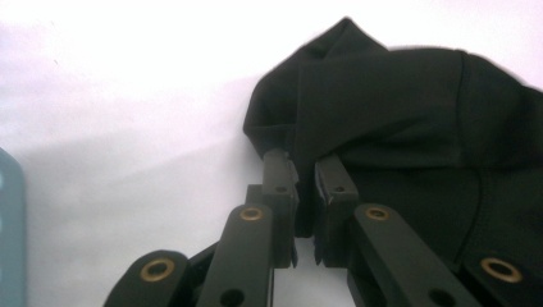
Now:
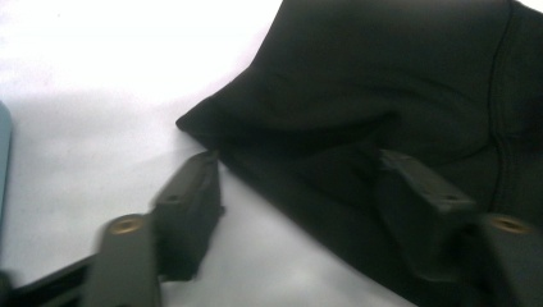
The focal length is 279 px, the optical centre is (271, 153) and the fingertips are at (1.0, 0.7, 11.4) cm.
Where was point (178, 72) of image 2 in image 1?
[176, 114]
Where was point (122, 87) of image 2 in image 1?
[125, 132]
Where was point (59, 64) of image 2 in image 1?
[62, 112]
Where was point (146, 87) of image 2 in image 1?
[148, 131]
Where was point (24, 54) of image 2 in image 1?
[26, 104]
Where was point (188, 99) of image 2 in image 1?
[188, 140]
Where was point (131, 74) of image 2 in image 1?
[132, 119]
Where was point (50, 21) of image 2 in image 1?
[49, 68]
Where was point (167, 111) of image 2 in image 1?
[169, 154]
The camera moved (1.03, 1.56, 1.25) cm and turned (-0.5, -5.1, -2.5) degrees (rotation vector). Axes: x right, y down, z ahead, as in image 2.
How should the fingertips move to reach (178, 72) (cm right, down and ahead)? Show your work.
Match in image 1: (176, 114)
Lens distortion: small
Corrected for the turn = (176, 114) rotated by (0.5, 5.1, 2.5) degrees = (205, 109)
Shift in y = 109 − 72 = 37 px
Pixels from centre = 109 − 153 = -44 px
Depth = (focal length × move down − pixels from centre × move ahead) / shift = (279 × 1.56 − (-44) × 1.25) / 37 = (435.24 − (-55)) / 37 = 490.24 / 37 = 13.2 cm
Right of the camera = (x − centre x) × depth / focal length = (178 − 271) × 13.2 / 279 = -4.4 cm
Down from the camera = (y − centre y) × depth / focal length = (72 − 153) × 13.2 / 279 = -3.8 cm
Offset = (right, down, depth) − fingertips = (-4.4, -3.8, 13.2) − (1.0, 0.7, 11.4) = (-5.4, -4.5, 1.8) cm
If I closed now, would that point be between the fingertips? no
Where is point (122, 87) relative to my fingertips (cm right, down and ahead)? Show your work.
Match in image 1: (125, 132)
Lens distortion: small
Corrected for the turn = (125, 132) rotated by (0.5, 5.1, 2.5) degrees = (156, 125)
Shift in y = 125 − 87 = 38 px
Pixels from centre = 125 − 153 = -28 px
Depth = (focal length × move down − pixels from centre × move ahead) / shift = (279 × 1.56 − (-28) × 1.25) / 38 = (435.24 − (-35)) / 38 = 470.24 / 38 = 12.4 cm
Right of the camera = (x − centre x) × depth / focal length = (122 − 271) × 12.4 / 279 = -6.6 cm
Down from the camera = (y − centre y) × depth / focal length = (87 − 153) × 12.4 / 279 = -2.9 cm
Offset = (right, down, depth) − fingertips = (-6.6, -2.9, 12.4) − (1.0, 0.7, 11.4) = (-7.6, -3.6, 1.0) cm
If I closed now, would that point be between the fingertips? no
